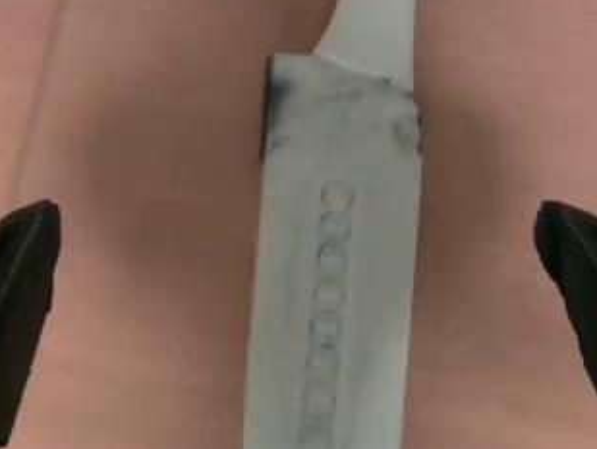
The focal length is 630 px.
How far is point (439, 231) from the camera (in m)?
0.197
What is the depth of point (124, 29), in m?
0.209
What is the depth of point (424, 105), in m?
0.203
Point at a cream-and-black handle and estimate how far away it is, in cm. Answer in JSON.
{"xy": [339, 331], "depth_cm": 17.5}
